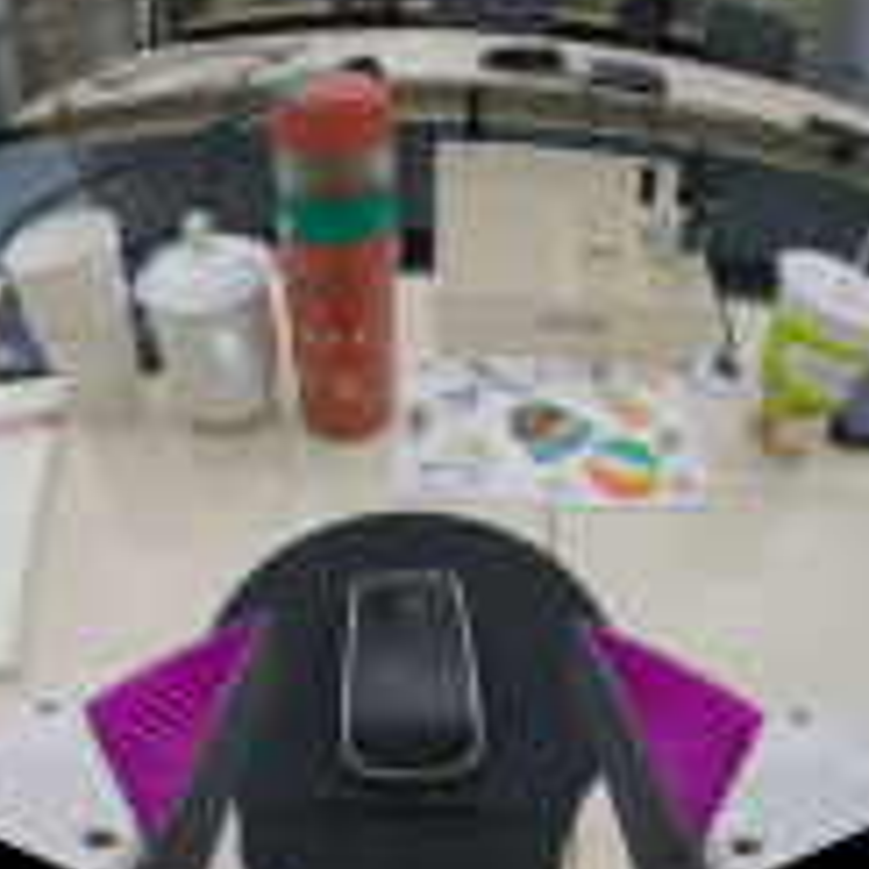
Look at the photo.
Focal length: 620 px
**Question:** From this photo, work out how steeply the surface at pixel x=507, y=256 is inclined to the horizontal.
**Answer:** 42°.

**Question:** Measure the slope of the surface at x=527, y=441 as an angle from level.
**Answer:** 1°.

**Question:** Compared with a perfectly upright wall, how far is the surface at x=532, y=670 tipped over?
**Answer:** 89°.

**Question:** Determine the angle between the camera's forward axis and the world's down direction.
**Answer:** 46°.

